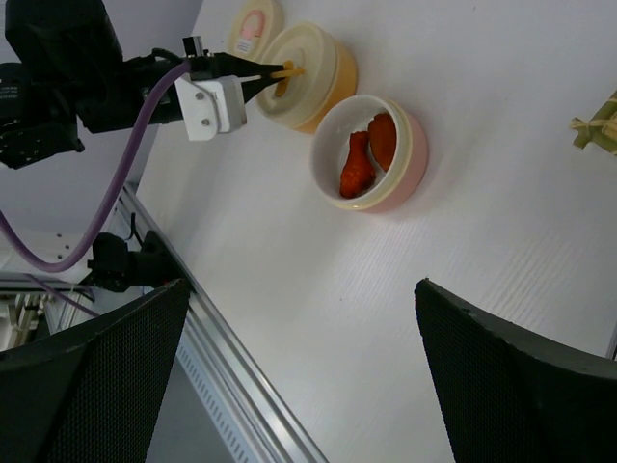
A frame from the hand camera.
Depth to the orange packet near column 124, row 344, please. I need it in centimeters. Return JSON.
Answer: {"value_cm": null}
Point to any orange lunch box bowl, then give the depth in centimeters. Return JSON.
Answer: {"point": [339, 79], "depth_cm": 42.1}
